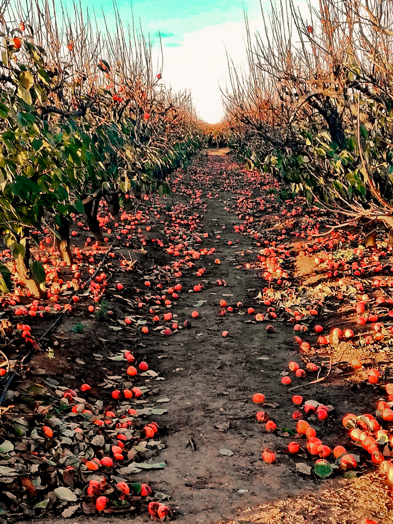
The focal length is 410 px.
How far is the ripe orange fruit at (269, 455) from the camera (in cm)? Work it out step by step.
Edge pixels: (268, 447), (268, 463)
Actual size ≈ 11.8 cm
Size in the image = 463 - 447 = 16 px
Distance = focal length · actual size / size in the image = 410 · 11.8 / 16 = 302.4 cm
